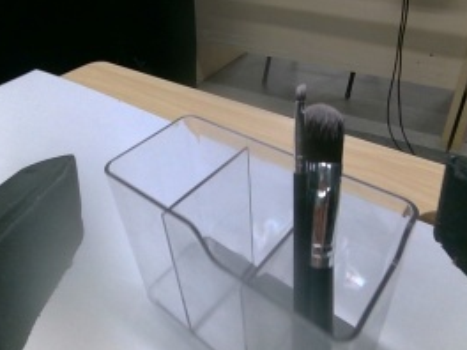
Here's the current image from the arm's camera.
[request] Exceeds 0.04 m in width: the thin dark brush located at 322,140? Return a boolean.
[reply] false
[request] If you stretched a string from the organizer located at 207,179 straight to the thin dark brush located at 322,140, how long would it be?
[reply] 0.054 m
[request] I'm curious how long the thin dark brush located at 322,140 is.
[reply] 0.024 m
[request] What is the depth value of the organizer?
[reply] 0.178 m
